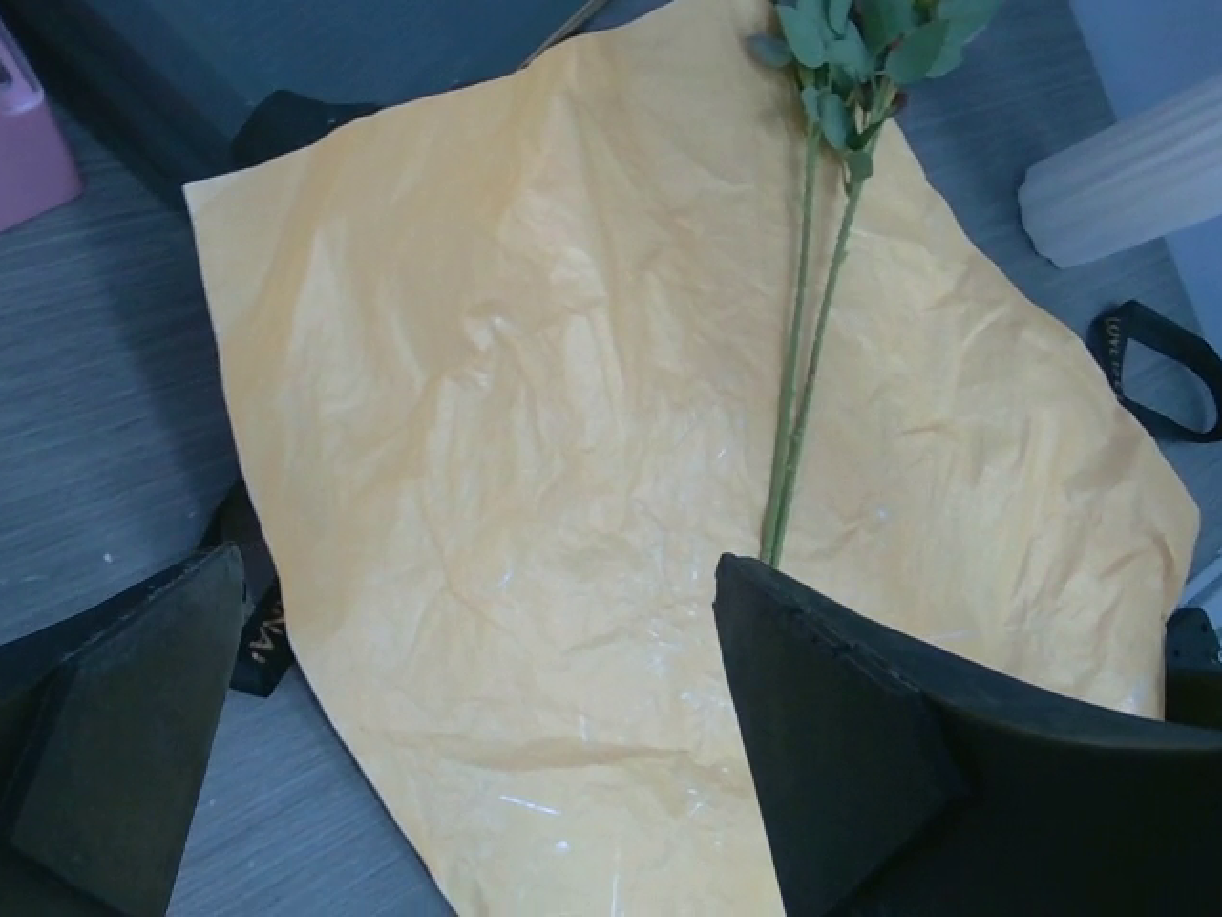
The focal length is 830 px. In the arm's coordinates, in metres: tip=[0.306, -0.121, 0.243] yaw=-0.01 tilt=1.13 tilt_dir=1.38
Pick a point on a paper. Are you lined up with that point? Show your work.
Paper: at (499, 272)
Spot straight below the gripper: (306, 607)
Gap right in the image ≈ 0.079 m
Gap up in the image ≈ 0.153 m
Image right, in the arm's axes = (cos(yaw), sin(yaw)) = (cos(-0.01), sin(-0.01)) = (1.000, -0.010)
Image up, in the arm's axes = (-sin(yaw), cos(yaw)) = (0.010, 1.000)
Move = gap right × image right + gap up × image up = 0.079 × (1.000, -0.010) + 0.153 × (0.010, 1.000) = (0.081, 0.152) m
Goal = tip + move = (0.306, -0.121) + (0.081, 0.152) = (0.387, 0.031) m
Length of the move = √(0.081² + 0.152²) = 0.172 m
Lined up (within 0.02 m)? 0.172 ≥ 0.02, so no
